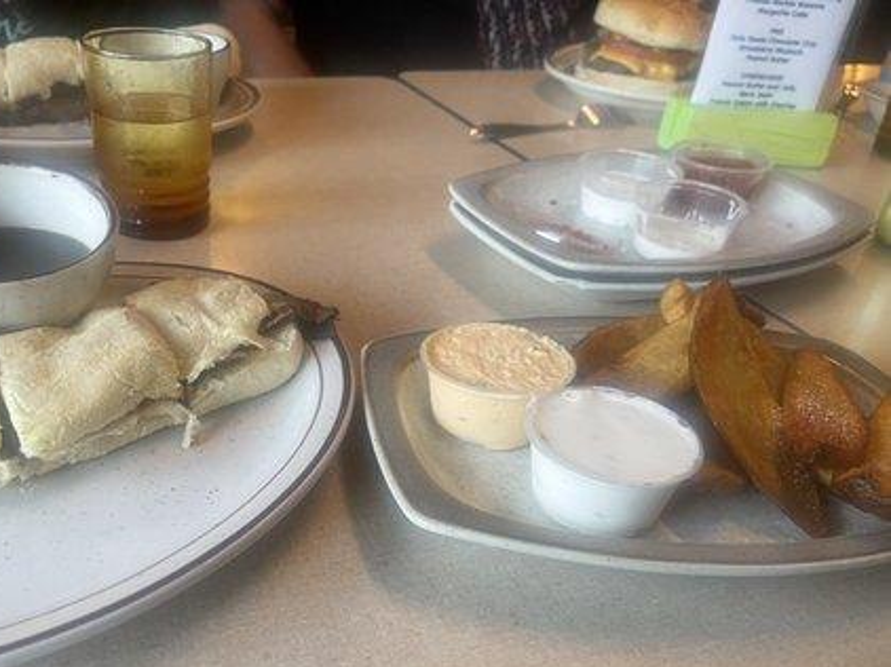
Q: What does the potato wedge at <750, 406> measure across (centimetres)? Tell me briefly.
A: Measured across, the potato wedge at <750, 406> comes to 2.4 cm.
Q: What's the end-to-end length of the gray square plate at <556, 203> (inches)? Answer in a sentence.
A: Measured end to end, the gray square plate at <556, 203> is approximately 9.1 in.
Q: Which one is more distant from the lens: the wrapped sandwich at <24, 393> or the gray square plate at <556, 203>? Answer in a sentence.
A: From the camera's viewpoint, the farther of the wrapped sandwich at <24, 393> and the gray square plate at <556, 203> is the gray square plate.
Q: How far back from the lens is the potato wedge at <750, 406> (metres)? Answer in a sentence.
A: In camera coordinates, the potato wedge at <750, 406> has a depth of 0.445 m.
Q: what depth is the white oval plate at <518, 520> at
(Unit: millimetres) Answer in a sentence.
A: The distance from the camera to the white oval plate at <518, 520> is 423 mm.
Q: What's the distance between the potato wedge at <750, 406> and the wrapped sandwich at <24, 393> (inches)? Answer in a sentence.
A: distance from the potato wedge at <750, 406> to the wrapped sandwich at <24, 393> is roughly 10.5 in
